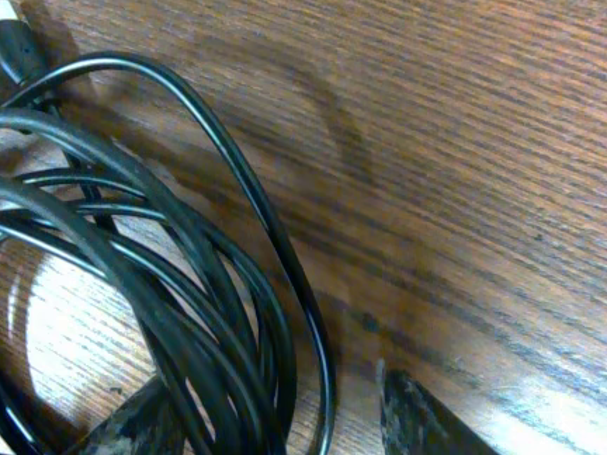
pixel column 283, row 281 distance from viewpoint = 10.2 cm
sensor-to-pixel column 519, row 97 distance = 9.1 cm
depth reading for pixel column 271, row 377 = 9.6 cm
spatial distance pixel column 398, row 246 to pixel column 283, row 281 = 2.6 cm
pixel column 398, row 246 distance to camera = 9.7 cm
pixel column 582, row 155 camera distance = 8.9 cm
